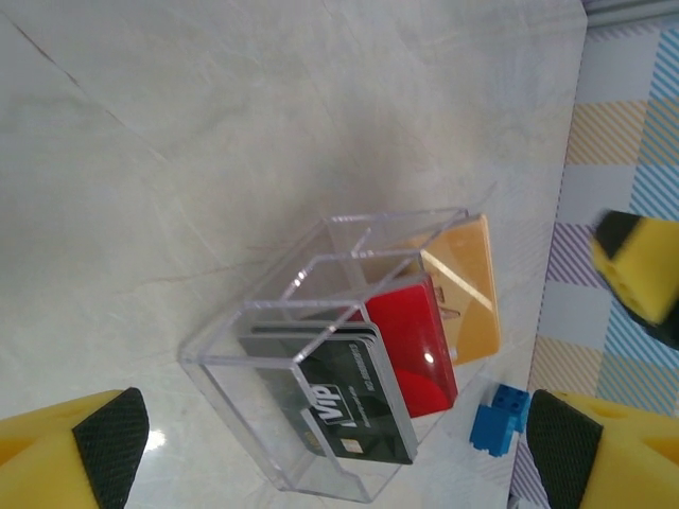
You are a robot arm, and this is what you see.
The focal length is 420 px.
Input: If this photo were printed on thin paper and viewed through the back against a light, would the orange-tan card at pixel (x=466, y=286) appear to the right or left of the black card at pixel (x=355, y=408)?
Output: left
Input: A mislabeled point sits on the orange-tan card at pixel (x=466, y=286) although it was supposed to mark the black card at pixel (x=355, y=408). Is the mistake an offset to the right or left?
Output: right
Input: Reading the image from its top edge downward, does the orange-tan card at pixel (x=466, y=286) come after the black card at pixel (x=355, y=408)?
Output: no
